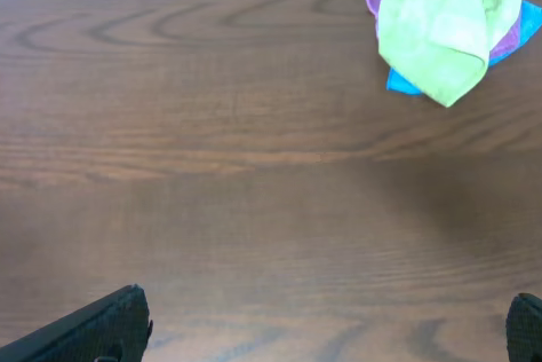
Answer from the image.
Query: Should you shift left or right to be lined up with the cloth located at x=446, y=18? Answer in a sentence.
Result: To center on the cloth located at x=446, y=18, the arm must translate right.
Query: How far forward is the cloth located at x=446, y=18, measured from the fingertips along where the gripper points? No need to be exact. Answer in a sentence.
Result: The gripper's remaining advance to be level with the cloth located at x=446, y=18 is 0.41 metres.
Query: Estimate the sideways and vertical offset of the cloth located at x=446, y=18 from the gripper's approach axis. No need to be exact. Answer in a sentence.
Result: To line the gripper up with the cloth located at x=446, y=18 in its own frame, it should move 0.14 metres to the right and 0.07 metres up.
